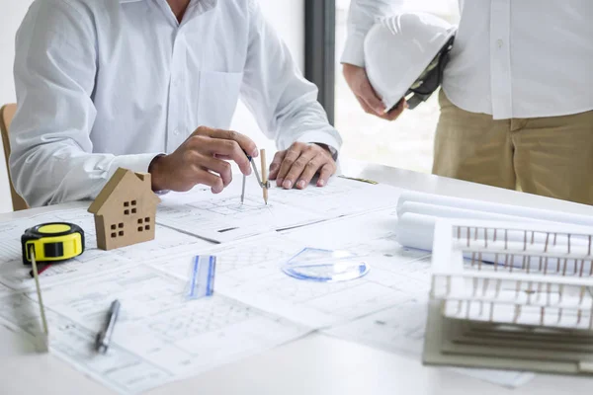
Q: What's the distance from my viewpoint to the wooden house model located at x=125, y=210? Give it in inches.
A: Close to 60.3 inches.
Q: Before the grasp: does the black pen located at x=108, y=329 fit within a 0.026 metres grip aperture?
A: Yes
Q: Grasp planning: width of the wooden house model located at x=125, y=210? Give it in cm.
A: Approximately 9.4 centimetres.
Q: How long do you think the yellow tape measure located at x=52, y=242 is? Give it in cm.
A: My estimate is 8.4 centimetres.
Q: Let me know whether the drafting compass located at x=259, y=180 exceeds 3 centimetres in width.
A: Yes
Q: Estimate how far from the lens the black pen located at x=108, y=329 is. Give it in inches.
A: Estimated at 48.2 inches.
